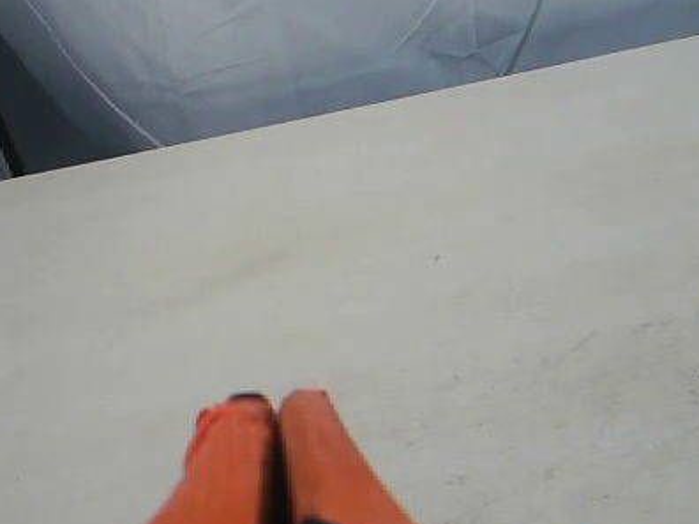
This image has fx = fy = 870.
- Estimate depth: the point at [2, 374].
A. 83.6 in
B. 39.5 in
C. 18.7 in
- C
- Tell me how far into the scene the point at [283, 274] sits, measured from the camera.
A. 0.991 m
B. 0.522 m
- B
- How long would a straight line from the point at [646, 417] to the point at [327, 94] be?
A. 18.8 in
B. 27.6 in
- A
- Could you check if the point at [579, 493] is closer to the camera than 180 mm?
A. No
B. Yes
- A
